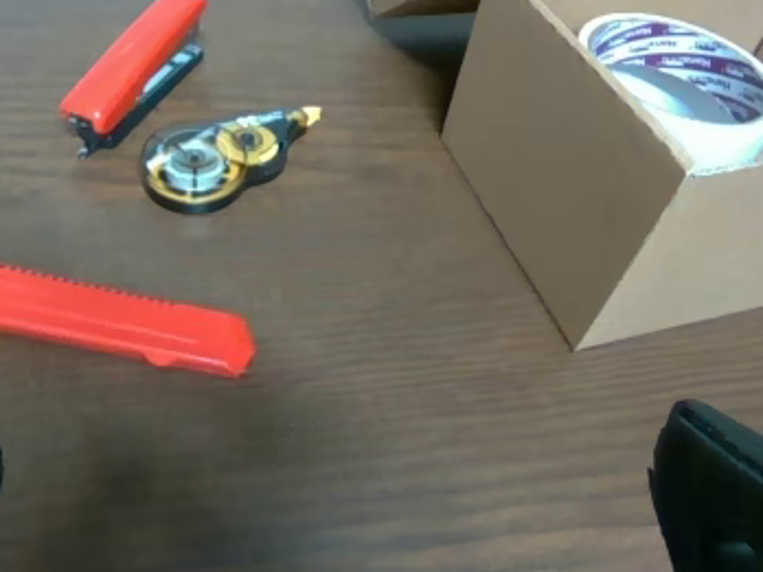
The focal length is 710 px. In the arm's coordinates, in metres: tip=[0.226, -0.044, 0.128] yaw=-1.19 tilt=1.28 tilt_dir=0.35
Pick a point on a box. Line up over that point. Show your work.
Box: at (658, 244)
Where the gripper would land: below the image
Offset right in the image ≈ 0.124 m
Offset up in the image ≈ 0.117 m
Image right, in the arm's axes = (cos(yaw), sin(yaw)) = (cos(-1.19), sin(-1.19)) = (0.372, -0.928)
Image up, in the arm's axes = (-sin(yaw), cos(yaw)) = (0.928, 0.372)
Move = offset right * image right + offset up * image up = 0.124 * (0.372, -0.928) + 0.117 * (0.928, 0.372) = (0.155, -0.072) m
Goal = tip + move = (0.226, -0.044) + (0.155, -0.072) = (0.381, -0.116) m
Length of the move = sqrt(0.155^2 + (-0.072)^2) = 0.171 m
Lined up already (within 0.02 m)? 0.171 >= 0.02, so no
